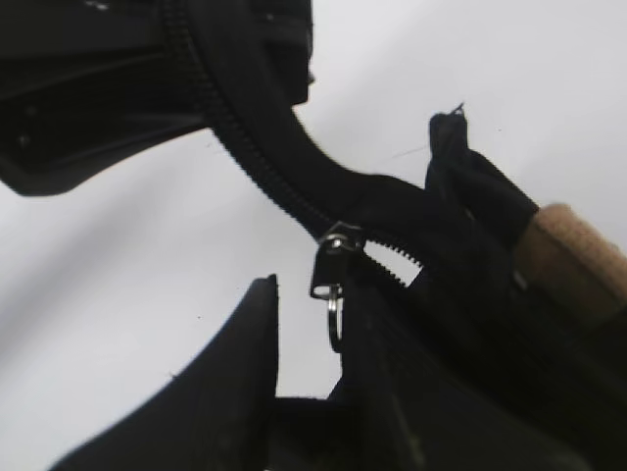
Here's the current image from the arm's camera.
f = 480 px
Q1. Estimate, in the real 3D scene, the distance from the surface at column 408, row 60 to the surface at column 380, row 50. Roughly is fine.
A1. around 2 cm

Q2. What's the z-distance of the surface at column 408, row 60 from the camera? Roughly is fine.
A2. around 32 cm

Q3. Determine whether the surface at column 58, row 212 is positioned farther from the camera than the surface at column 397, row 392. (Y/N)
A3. Y

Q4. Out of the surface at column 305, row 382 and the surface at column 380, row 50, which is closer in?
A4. the surface at column 305, row 382

